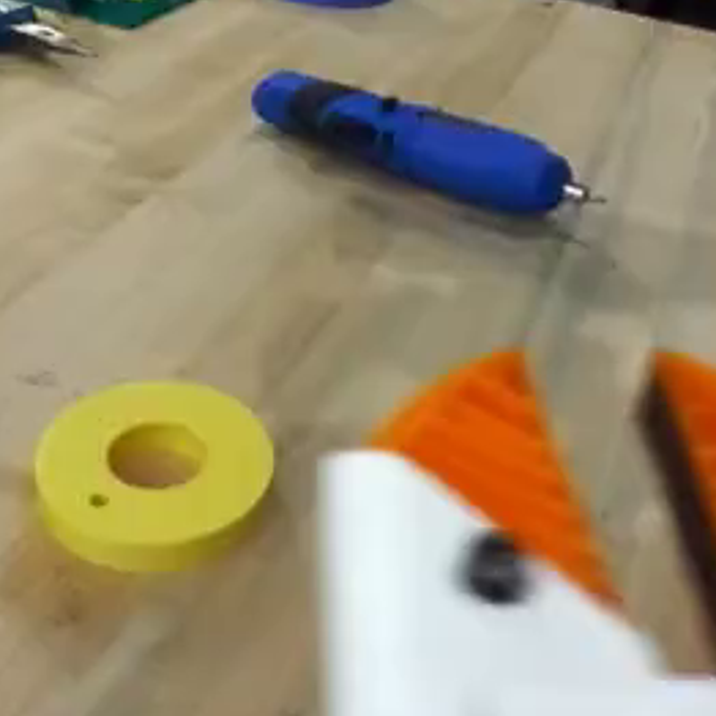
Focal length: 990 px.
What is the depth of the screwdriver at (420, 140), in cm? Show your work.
True span ≈ 4.5 cm
Endpoints: (406, 181), (431, 108)
Span in the image = √((431 - 406)² + (181 - 108)²) = 77 px
Distance = focal length × true span / span in the image = 990 × 4.5 / 77 = 57.9 cm
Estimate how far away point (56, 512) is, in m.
0.35
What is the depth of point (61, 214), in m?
0.54
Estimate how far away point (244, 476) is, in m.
0.37
